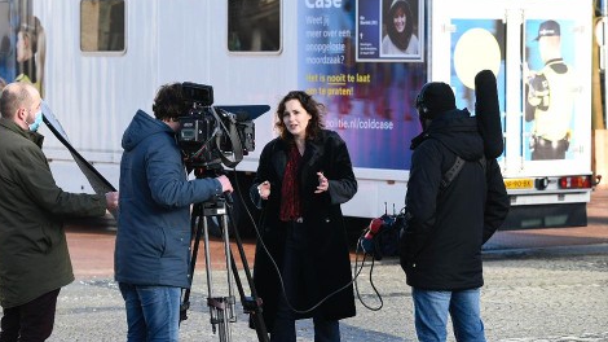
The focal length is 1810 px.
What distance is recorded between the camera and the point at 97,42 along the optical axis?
804 inches

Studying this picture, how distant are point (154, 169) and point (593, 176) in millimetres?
10548

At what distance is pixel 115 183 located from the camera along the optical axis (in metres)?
20.4

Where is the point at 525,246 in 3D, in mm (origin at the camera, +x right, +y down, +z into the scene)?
(2301, 785, 18794)

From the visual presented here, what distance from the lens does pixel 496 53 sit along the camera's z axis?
17220mm

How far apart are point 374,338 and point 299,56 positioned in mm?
6561

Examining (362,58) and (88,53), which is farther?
(88,53)

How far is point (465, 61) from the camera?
16985 mm

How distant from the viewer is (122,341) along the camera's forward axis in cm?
1185

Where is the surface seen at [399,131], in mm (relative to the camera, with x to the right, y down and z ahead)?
(900, -374, 17142)

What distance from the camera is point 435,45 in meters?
16.8

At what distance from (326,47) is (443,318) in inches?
374

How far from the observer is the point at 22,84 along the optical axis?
895 cm

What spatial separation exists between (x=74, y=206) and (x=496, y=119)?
2063mm

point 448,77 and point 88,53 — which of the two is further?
point 88,53

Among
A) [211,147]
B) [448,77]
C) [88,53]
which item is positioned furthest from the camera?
[88,53]

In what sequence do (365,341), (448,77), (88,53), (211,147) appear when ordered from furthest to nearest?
(88,53) > (448,77) > (365,341) > (211,147)

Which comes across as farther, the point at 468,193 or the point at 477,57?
the point at 477,57

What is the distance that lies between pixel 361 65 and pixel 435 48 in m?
0.95

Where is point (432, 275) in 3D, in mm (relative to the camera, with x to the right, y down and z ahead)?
(599, 484, 8427)

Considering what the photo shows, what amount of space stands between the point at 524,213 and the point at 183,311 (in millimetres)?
9542

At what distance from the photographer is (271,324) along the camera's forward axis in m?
9.30

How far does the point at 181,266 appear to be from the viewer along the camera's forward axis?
824 cm
